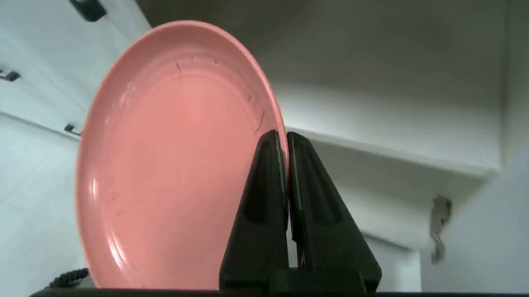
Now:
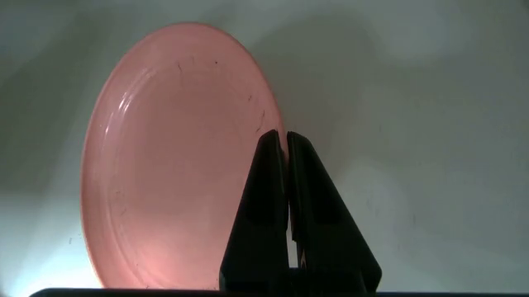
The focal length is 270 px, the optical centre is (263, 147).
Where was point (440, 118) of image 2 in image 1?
[432, 46]
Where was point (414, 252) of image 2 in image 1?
[405, 88]
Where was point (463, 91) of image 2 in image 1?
[447, 36]
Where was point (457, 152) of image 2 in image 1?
[435, 58]
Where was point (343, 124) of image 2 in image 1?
[385, 44]
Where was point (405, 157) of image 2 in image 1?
[411, 59]
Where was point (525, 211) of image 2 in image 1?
[452, 78]
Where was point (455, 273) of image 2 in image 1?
[419, 94]
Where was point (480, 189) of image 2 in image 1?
[439, 71]
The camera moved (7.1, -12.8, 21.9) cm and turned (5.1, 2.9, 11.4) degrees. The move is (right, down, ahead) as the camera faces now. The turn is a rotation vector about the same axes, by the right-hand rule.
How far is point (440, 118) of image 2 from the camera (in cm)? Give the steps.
Match in image 1: (432, 46)
Lens distortion: small
With the camera's turn undone = (432, 46) rotated by (-5.1, -2.9, -11.4) degrees = (389, 47)
Parallax in y = 47 - 118 = -71 px
Pixels from centre = 47 - 147 = -100 px
Depth = (focal length * move down - pixels from centre * move ahead) / parallax = (270 * (-12.8) - (-100) * 21.9) / (-71) = (-3456 - (-2190)) / (-71) = -1266 / (-71) = 17.8 cm
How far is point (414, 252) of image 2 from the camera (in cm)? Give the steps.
Match in image 1: (405, 88)
Lens distortion: small
With the camera's turn undone = (405, 88) rotated by (-5.1, -2.9, -11.4) degrees = (374, 89)
Parallax in y = 89 - 252 = -163 px
Pixels from centre = 89 - 147 = -58 px
Depth = (focal length * move down - pixels from centre * move ahead) / parallax = (270 * (-12.8) - (-58) * 21.9) / (-163) = (-3456 - (-1270.2)) / (-163) = -2185.8 / (-163) = 13.4 cm
